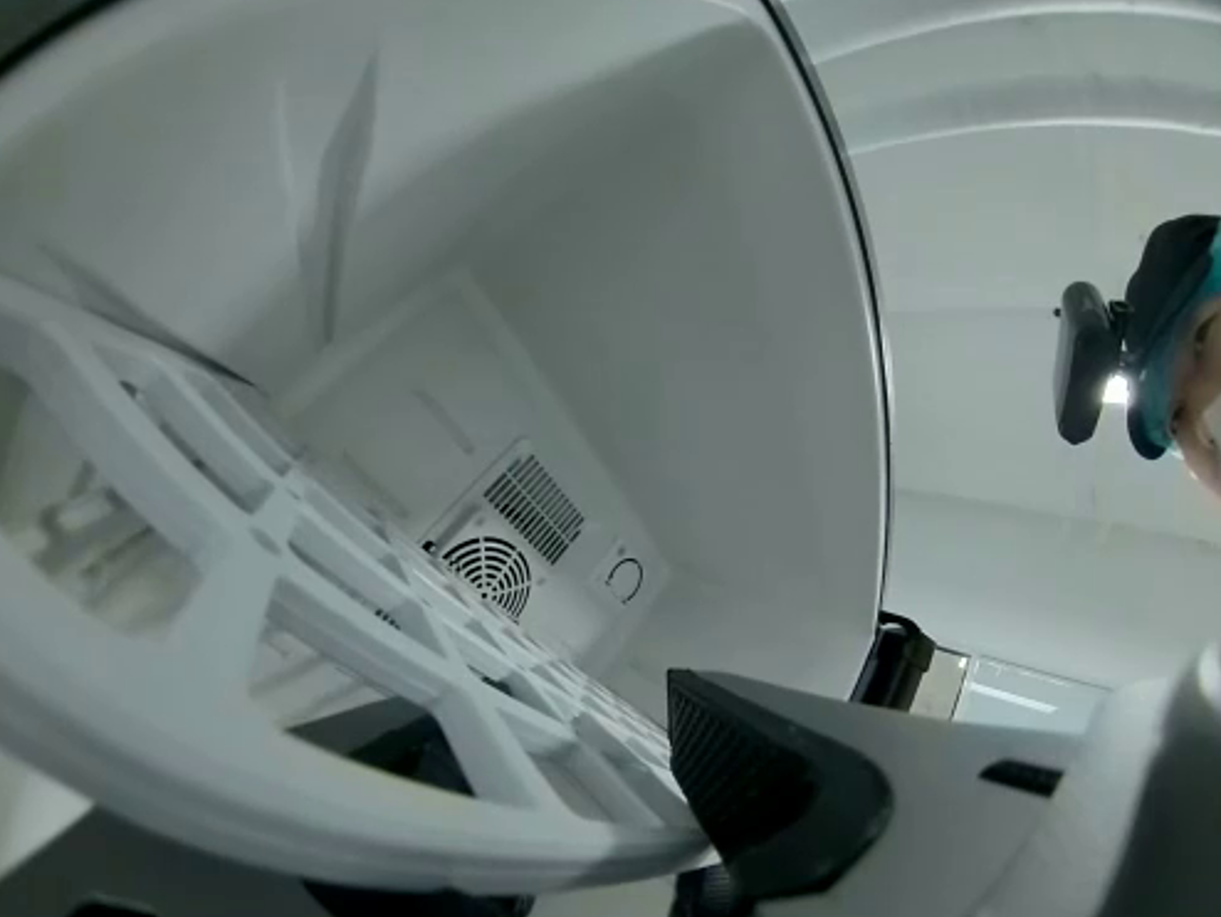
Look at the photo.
The real-world width of the fan vent located at (522, 495) is close to 45 mm.
From the look of it, the fan vent located at (522, 495) is 264 mm from the camera.
The round vent located at (490, 564) is at a depth of 251 mm.
